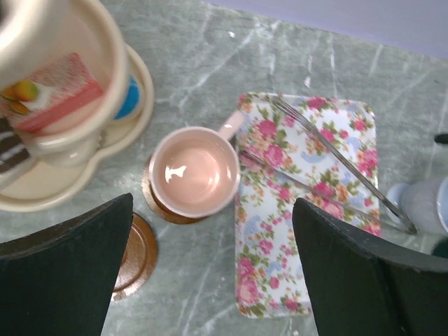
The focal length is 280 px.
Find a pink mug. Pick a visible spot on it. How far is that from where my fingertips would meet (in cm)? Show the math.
Where the fingertips would meet: at (212, 202), depth ≈ 14.9 cm
Pink mug: at (194, 171), depth ≈ 36.0 cm
Forward = object depth - fingertip depth = 36.0 - 14.9 = 21.1 cm
Right of the fingertips ≈ -3.2 cm
Down from the fingertips ≈ -1.5 cm
Total distance = √(forward² + right² + down²) = √(21.1² + (-3.2)² + (-1.5)²) = 21.4 cm
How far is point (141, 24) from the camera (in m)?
0.370
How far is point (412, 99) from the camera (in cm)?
44.4
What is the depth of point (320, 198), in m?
0.392
